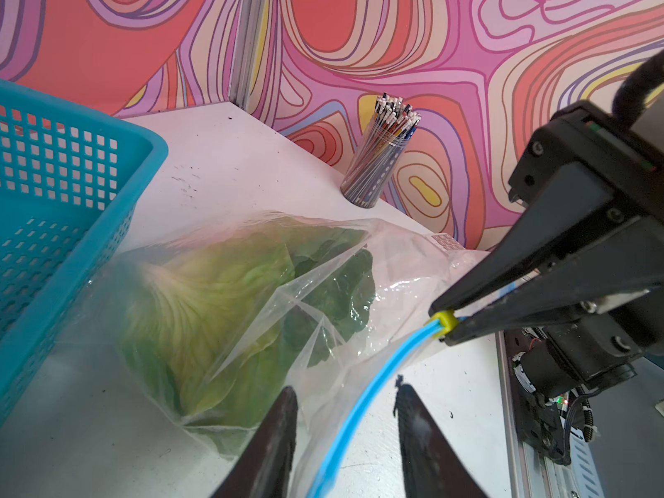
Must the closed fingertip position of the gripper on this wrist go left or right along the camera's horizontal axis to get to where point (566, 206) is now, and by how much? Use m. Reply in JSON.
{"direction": "right", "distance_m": 0.091}

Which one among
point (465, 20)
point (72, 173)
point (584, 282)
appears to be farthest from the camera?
point (465, 20)

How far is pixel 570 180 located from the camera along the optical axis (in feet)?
0.362

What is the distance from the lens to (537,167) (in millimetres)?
137

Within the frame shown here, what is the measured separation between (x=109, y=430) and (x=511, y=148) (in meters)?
0.693

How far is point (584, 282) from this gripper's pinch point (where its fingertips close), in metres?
0.097

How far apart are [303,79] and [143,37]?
0.305 m

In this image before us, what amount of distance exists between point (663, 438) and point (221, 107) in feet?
3.335

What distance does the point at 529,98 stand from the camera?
49.1cm

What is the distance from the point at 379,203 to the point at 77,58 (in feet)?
1.758

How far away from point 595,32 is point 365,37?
0.387 metres

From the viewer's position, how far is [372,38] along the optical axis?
1.808 feet

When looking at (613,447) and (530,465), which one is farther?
(613,447)

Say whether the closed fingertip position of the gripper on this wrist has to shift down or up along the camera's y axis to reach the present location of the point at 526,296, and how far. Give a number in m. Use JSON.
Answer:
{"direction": "up", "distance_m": 0.031}

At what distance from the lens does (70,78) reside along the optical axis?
1.368 ft

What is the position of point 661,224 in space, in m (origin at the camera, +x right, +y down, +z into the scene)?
(0.119, -0.008, 0.094)

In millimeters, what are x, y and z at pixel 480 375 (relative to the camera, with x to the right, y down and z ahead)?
(213, 169, 389)

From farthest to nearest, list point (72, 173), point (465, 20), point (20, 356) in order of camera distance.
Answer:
1. point (465, 20)
2. point (72, 173)
3. point (20, 356)

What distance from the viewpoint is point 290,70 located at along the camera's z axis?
65.2 centimetres

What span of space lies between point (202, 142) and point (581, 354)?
64.3 centimetres

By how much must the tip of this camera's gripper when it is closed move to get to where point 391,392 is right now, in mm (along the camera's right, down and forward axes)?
(65, 107, 227)

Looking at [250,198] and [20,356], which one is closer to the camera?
[20,356]

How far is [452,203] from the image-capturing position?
64.1 cm

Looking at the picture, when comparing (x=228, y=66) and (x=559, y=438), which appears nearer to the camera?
(x=559, y=438)

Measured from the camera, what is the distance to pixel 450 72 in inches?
20.61

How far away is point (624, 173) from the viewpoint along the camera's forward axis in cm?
10.5

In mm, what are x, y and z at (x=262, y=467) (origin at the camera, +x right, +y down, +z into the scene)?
(-15, 46, 64)
